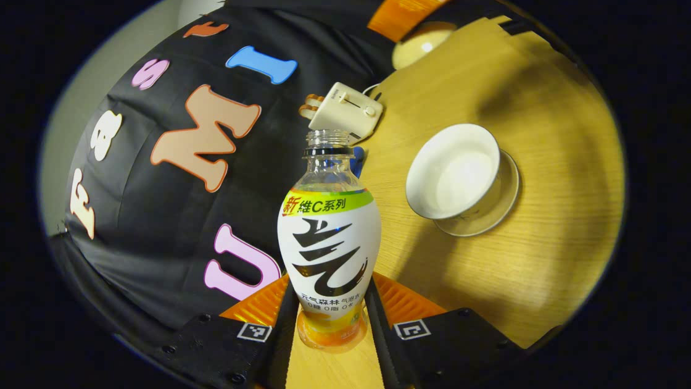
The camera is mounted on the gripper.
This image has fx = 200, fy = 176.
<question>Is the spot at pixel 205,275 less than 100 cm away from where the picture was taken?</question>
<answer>yes</answer>
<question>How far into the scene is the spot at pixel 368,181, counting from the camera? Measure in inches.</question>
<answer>approx. 15.0 in</answer>
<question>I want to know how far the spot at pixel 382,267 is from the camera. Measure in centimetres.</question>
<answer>approx. 21.3 cm</answer>
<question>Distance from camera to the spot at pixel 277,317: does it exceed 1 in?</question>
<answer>yes</answer>
